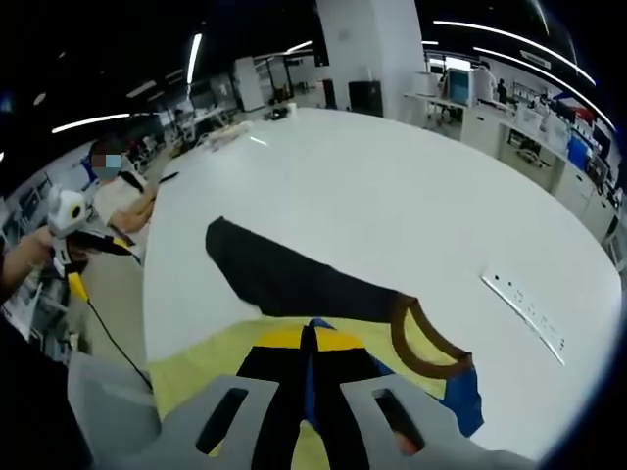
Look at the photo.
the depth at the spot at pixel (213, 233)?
From the lens, the spot at pixel (213, 233) is about 460 millimetres away.
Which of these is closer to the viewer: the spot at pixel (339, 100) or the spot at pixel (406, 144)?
Checking the spot at pixel (339, 100) against the spot at pixel (406, 144), the one with less depth is the spot at pixel (406, 144).
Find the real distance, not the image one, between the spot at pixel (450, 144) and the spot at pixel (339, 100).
The vector from the spot at pixel (450, 144) to the spot at pixel (339, 100) has a length of 2648 millimetres.
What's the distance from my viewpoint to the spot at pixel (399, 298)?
The depth at the spot at pixel (399, 298) is 271 millimetres.
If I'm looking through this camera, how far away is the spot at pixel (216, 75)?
The depth at the spot at pixel (216, 75) is 4030 millimetres.
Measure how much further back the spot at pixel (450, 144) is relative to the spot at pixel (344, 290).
The distance from the camera to the spot at pixel (450, 144) exceeds that to the spot at pixel (344, 290) by 322 millimetres.
